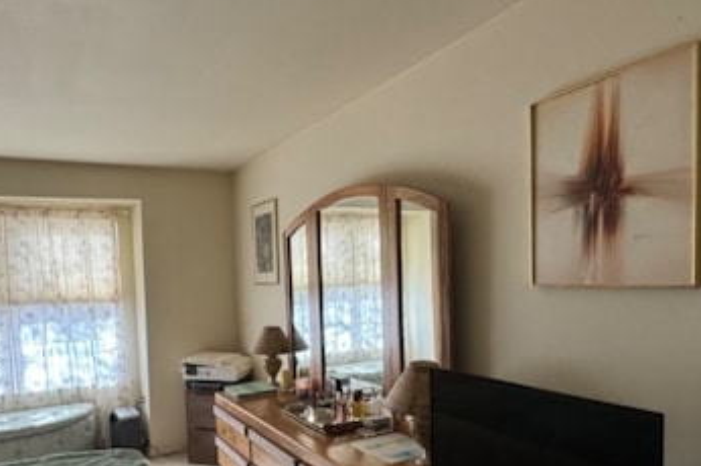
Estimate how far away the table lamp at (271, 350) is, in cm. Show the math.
Edge pixels: (286, 333), (266, 375)
Actual span ≈ 29.9 cm
Span in pixels = √((286 − 266)² + (375 − 333)²) = 47 px
Focal length ≈ 520 px
Distance = focal length × actual span / span in pixels = 520 × 29.9 / 47 = 330.8 cm
